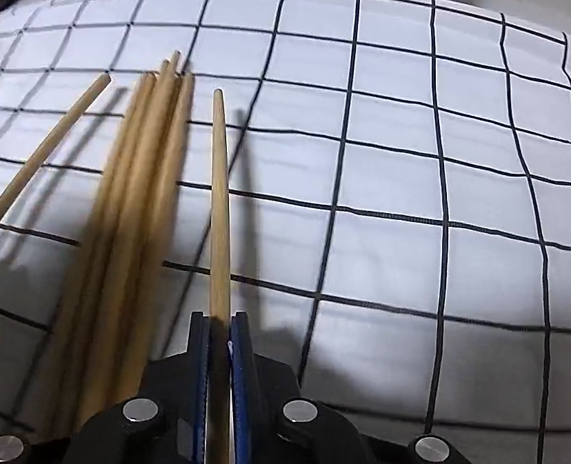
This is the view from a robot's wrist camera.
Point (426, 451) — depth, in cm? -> Measured from the camera, point (426, 451) is 6.8 centimetres away.
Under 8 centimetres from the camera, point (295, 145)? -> no
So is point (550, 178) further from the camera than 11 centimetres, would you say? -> yes
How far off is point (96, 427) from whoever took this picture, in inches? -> The estimated depth of point (96, 427) from the camera is 2.6 inches.
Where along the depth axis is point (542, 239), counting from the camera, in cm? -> The range from the camera to point (542, 239) is 16.2 centimetres.
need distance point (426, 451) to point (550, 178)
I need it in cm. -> Point (426, 451) and point (550, 178) sit about 17.0 centimetres from each other.
